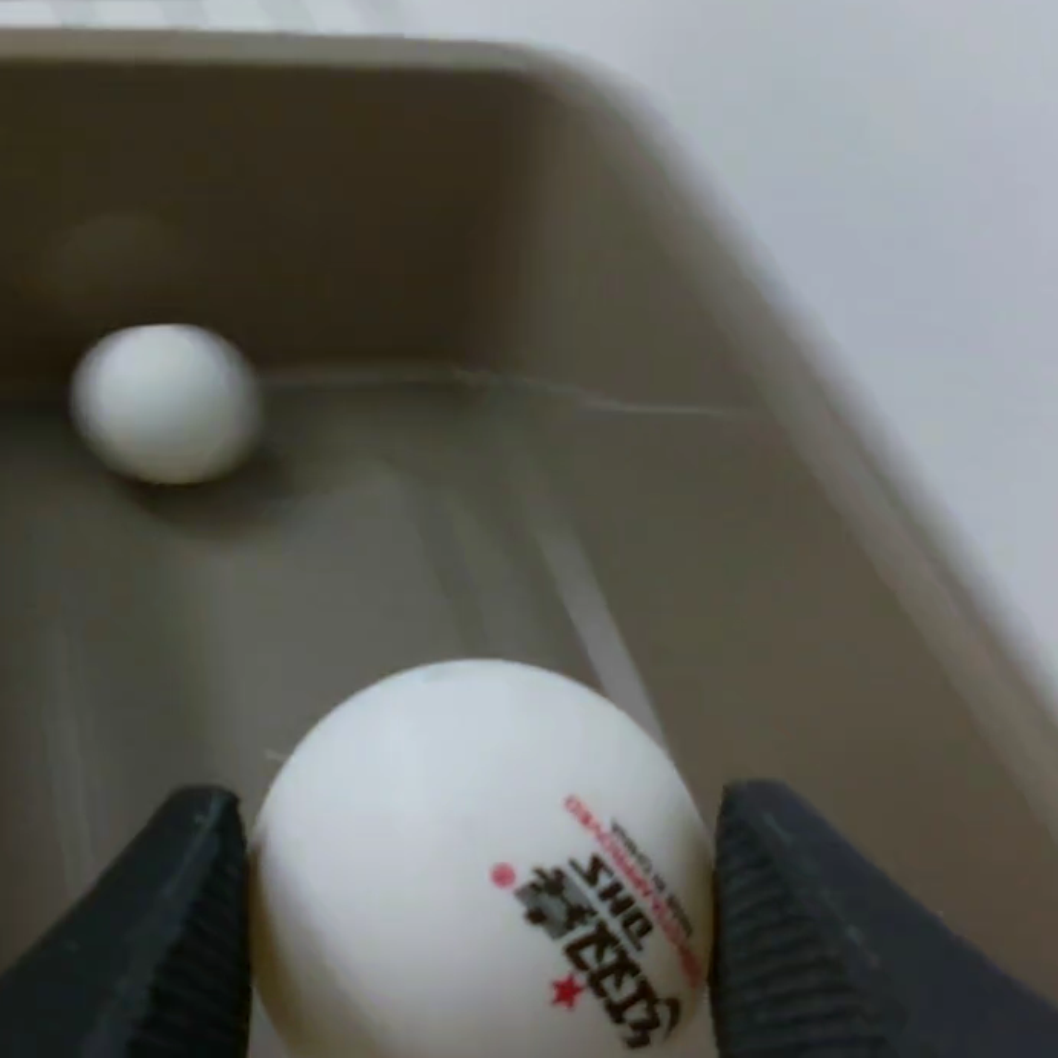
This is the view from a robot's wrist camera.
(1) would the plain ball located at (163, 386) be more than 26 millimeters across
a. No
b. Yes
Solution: b
